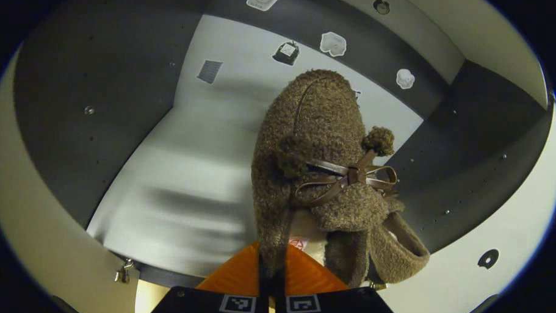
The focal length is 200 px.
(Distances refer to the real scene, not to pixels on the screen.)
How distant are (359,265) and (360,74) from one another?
0.32m

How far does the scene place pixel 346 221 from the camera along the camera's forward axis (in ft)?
0.38

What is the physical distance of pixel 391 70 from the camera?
276 millimetres

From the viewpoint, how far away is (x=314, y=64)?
0.28 meters

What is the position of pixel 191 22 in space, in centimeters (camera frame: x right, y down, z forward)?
(-12.0, -21.6, 19.4)

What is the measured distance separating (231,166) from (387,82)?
12.55 inches

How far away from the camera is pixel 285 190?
0.12 metres

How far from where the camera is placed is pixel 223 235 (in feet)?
0.59

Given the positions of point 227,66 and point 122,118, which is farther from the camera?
point 227,66

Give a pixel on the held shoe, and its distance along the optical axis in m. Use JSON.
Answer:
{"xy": [318, 168], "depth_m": 0.125}

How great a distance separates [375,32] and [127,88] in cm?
34.9

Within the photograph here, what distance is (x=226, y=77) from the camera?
0.29 meters

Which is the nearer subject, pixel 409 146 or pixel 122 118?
pixel 122 118

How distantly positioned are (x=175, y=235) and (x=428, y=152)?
18.73 inches

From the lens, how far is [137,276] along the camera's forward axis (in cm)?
20.6

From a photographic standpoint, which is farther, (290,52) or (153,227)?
(290,52)

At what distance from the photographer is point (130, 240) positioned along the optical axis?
12.3cm

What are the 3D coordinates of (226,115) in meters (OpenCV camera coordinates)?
(-0.094, -0.086, 0.342)
